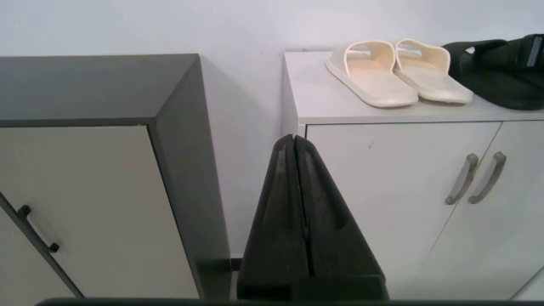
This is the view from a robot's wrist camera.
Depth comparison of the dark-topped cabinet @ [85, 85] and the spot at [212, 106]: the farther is the spot at [212, 106].
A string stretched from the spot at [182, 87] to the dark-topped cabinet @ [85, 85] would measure 159 millimetres.
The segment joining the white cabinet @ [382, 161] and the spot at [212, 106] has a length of 452 millimetres.
